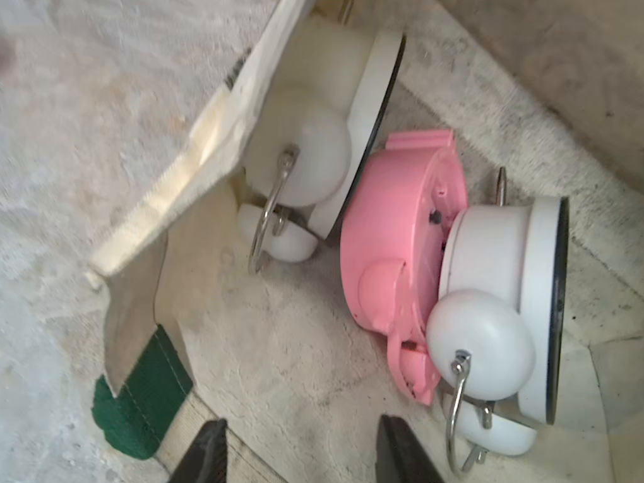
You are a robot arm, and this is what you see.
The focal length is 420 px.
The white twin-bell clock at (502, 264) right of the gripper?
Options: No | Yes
Yes

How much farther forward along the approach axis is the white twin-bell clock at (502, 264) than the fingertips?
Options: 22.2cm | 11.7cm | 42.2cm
11.7cm

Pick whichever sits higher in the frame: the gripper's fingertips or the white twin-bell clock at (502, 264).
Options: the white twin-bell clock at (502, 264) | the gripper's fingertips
the white twin-bell clock at (502, 264)

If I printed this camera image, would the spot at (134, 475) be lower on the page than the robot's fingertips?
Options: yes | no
yes

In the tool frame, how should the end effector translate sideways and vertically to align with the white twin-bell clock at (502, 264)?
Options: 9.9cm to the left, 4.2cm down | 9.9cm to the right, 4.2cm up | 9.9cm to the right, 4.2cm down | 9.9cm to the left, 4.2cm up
9.9cm to the right, 4.2cm down

